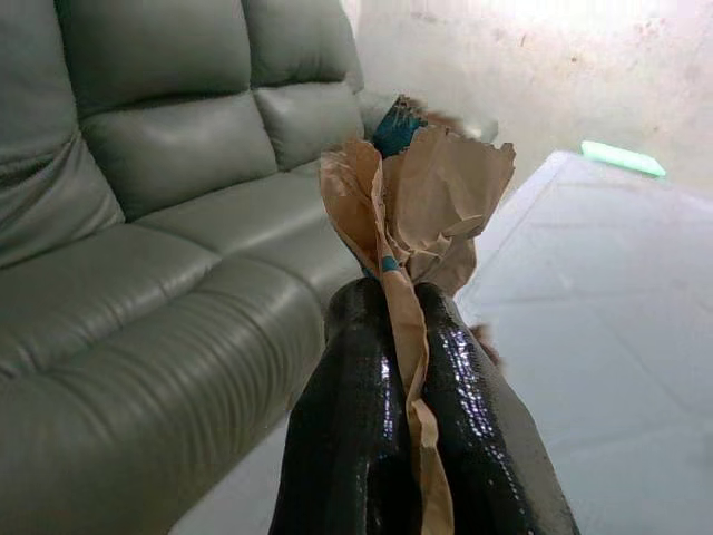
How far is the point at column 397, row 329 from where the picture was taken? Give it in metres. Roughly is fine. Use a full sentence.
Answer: Seen from the camera, the point at column 397, row 329 lies at a depth of 0.07 m.
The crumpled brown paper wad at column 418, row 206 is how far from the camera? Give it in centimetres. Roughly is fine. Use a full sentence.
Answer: The distance between the lens and the crumpled brown paper wad at column 418, row 206 is 10 cm.
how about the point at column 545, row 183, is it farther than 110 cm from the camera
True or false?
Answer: false
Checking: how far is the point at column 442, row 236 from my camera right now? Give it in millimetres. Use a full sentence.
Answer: The point at column 442, row 236 has a depth from the camera of 106 mm.
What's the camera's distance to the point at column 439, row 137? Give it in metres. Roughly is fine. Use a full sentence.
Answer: The camera sees the point at column 439, row 137 at a depth of 0.10 m.
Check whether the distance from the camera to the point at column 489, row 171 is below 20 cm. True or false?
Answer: true
